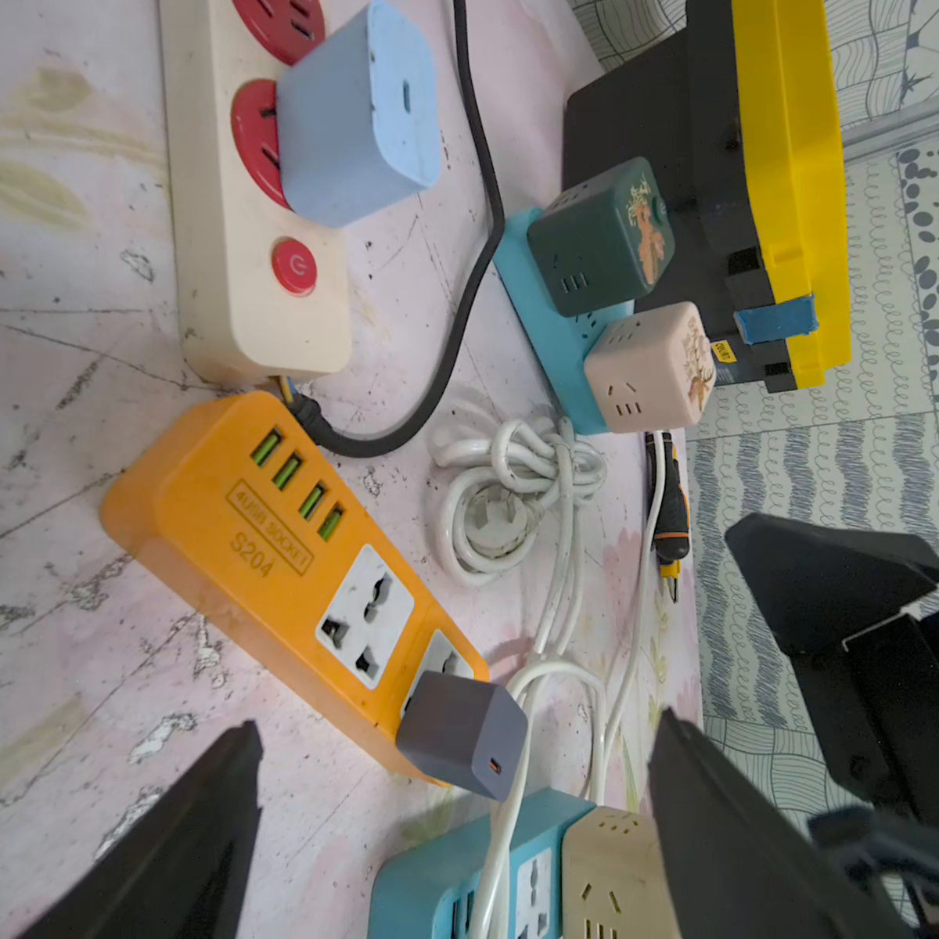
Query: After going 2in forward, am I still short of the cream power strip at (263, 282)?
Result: yes
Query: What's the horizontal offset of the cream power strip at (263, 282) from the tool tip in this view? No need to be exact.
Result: 0.06m to the left
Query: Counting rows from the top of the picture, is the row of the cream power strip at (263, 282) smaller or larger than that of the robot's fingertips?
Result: smaller
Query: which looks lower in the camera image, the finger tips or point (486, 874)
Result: point (486, 874)
